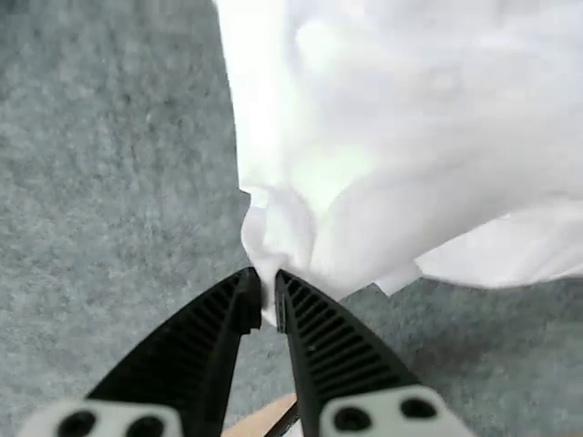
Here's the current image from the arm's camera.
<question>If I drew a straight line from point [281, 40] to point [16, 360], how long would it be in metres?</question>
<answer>Around 0.213 metres, point to point.</answer>
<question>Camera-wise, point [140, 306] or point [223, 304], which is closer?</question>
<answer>Point [223, 304] is in front.</answer>
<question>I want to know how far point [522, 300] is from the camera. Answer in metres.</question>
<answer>I'd say 0.214 metres.</answer>
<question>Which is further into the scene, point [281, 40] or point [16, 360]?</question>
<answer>That would be point [16, 360].</answer>
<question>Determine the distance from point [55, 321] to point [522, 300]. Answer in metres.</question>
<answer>I get 0.238 metres.</answer>
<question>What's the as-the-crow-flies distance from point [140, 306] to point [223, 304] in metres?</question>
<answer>Best guess: 0.108 metres.</answer>
